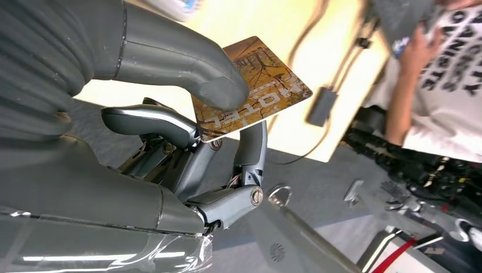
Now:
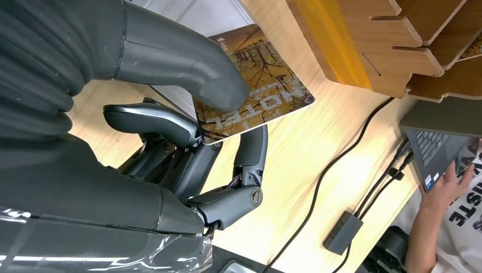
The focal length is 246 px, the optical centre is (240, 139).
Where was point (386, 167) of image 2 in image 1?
[354, 37]
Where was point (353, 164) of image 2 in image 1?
[322, 38]
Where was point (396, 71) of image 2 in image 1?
out of view
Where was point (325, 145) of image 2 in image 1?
[291, 22]
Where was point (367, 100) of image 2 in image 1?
out of view
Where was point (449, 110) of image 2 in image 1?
out of view
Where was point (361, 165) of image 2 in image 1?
[330, 39]
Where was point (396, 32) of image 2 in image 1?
out of view
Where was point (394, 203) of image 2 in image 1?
[368, 75]
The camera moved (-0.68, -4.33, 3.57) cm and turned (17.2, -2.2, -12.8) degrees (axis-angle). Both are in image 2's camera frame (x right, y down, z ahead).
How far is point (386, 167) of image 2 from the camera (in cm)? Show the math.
In image 1: (354, 37)
Lens distortion: small
Corrected for the turn = (354, 37) rotated by (-17.2, 2.2, 12.8) degrees = (370, 141)
Disparity in y = 141 − 167 = -26 px
Pixels from centre = 141 − 139 = 2 px
Depth = (focal length × move down − pixels from centre × move ahead) / disparity = (246 × (-4.33) − 2 × 3.57) / (-26) = (-1065.18 − 7.14) / (-26) = -1072.32 / (-26) = 41.2 cm
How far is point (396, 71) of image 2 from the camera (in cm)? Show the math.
In image 1: out of view, so can't triangulate
Estimated depth ≈ 18.7 cm
